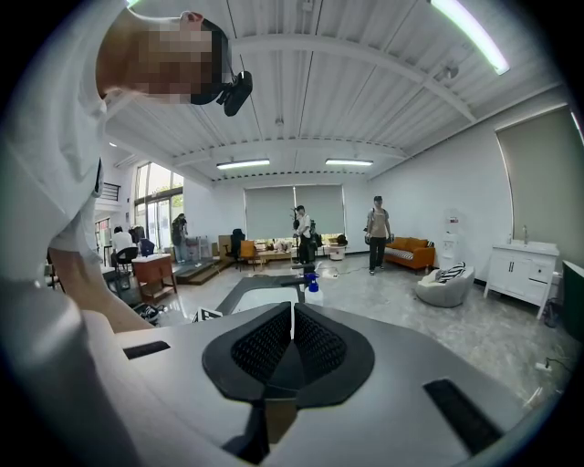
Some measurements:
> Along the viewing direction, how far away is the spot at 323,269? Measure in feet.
Approx. 11.0 feet.
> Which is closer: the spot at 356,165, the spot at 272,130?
The spot at 272,130.
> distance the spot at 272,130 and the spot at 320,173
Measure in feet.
Approx. 8.8 feet.
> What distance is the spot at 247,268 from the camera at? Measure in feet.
Approx. 12.4 feet.
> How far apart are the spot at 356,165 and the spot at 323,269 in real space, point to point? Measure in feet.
Approx. 10.8 feet.
